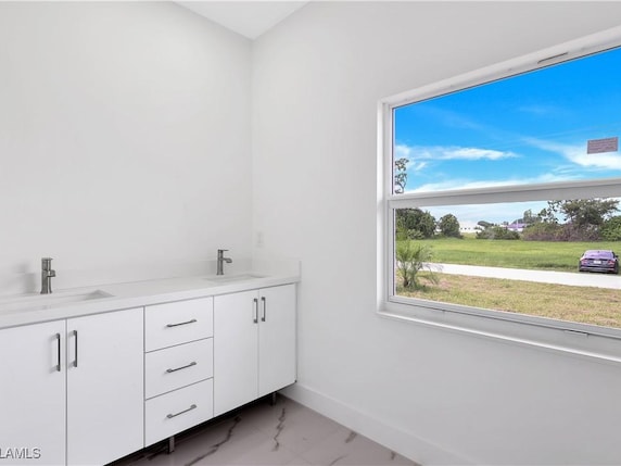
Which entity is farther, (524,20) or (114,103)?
(114,103)

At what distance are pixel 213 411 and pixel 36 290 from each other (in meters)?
1.17

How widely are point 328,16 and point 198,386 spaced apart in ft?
7.90

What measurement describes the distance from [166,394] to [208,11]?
2.51m

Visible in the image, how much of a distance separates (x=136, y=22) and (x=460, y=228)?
2359 millimetres

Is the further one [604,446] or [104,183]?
[104,183]

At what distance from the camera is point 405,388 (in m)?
1.96

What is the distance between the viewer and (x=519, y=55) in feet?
5.13

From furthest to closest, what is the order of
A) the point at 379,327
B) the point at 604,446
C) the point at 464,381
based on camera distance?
1. the point at 379,327
2. the point at 464,381
3. the point at 604,446

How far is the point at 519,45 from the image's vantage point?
1.57 metres

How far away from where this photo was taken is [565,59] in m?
1.53

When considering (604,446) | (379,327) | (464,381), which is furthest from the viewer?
(379,327)

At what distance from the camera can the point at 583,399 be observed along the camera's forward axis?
142 centimetres

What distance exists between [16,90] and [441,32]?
2.22 meters

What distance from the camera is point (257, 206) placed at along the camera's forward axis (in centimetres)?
283

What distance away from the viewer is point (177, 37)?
2.47 metres

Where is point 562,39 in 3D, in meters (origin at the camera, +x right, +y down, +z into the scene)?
(1.04, -0.79, 1.46)

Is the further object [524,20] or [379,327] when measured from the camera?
[379,327]

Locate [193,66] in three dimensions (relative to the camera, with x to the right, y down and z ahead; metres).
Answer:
(-0.84, -1.19, 2.55)

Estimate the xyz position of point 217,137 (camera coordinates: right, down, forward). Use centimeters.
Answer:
(-70, -72, 268)

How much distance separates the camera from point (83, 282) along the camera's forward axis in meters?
2.05

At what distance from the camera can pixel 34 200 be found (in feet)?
6.24

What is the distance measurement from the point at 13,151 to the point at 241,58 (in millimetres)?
1689
